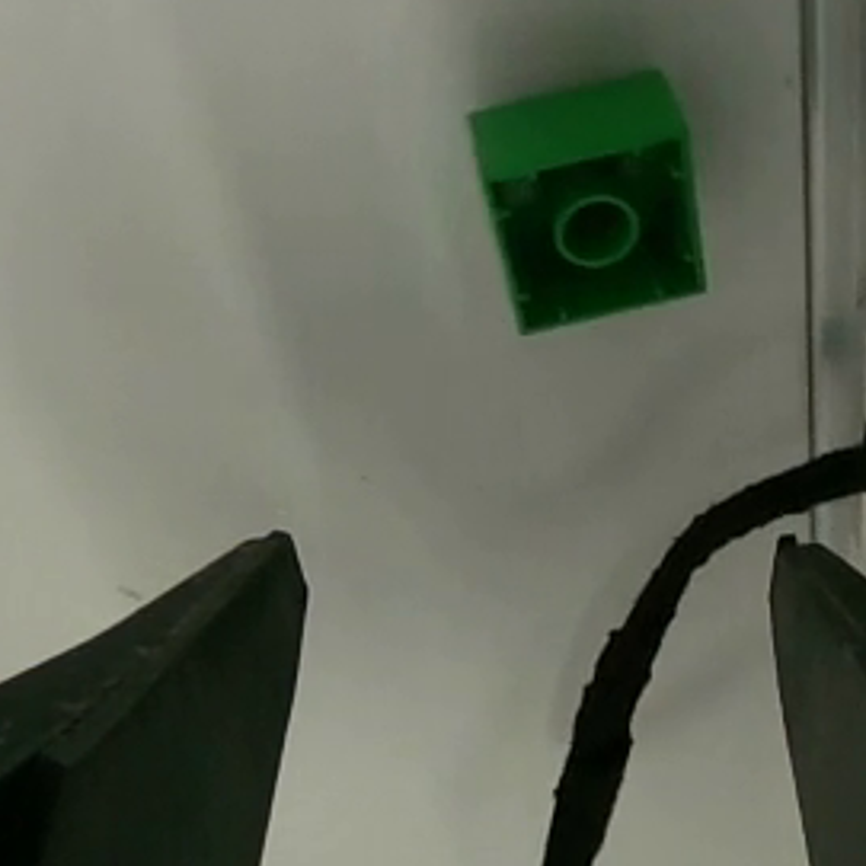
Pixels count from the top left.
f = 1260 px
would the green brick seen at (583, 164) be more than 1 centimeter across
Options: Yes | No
Yes
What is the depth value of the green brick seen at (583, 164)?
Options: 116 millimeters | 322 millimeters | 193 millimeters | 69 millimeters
193 millimeters
